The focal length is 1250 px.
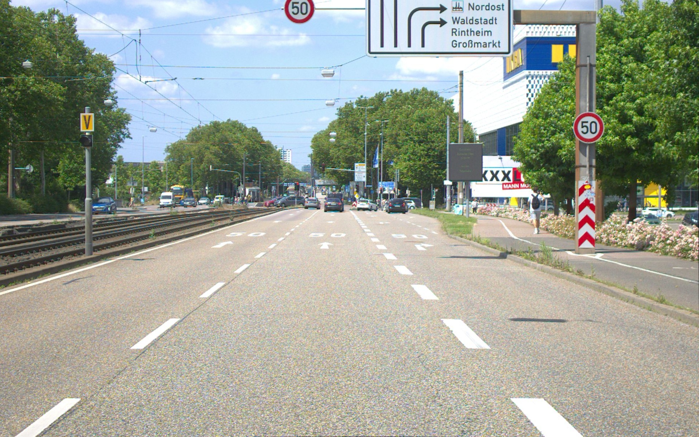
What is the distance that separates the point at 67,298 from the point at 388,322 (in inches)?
218

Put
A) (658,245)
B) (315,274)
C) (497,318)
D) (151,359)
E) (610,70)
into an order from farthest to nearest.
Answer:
(610,70)
(658,245)
(315,274)
(497,318)
(151,359)

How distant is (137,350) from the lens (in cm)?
1242

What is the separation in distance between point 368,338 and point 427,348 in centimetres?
103

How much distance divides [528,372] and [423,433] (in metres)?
3.18

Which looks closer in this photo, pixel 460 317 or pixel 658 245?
pixel 460 317

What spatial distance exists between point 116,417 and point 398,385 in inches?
104

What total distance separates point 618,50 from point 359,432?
3220cm

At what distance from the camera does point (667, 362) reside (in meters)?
12.0

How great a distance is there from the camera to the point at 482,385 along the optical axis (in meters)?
10.4

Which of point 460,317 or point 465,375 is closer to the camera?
point 465,375

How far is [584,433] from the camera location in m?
8.44

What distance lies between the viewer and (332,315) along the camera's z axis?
16.1 m

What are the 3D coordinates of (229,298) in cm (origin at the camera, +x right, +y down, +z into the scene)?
(-174, 124, 1845)

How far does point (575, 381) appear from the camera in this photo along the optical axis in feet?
35.2

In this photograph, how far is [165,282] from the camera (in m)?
21.6

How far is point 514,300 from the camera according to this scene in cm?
1858

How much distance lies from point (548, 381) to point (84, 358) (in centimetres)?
434

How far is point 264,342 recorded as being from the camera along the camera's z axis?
1312 centimetres

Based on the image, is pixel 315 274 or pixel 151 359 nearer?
pixel 151 359

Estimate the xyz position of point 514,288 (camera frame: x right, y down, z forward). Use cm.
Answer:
(286, 127, 2127)

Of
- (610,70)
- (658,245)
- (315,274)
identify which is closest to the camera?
(315,274)

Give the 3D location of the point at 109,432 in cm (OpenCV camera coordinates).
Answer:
(-157, 143, 822)
